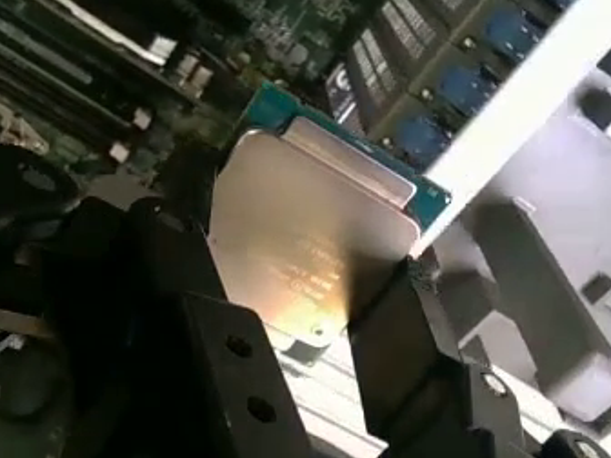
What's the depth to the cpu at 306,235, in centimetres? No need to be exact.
That's 14 cm.
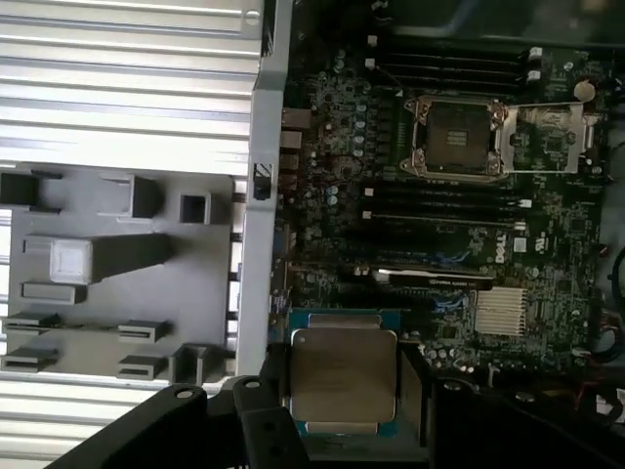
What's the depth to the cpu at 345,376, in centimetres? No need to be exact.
That's 16 cm.
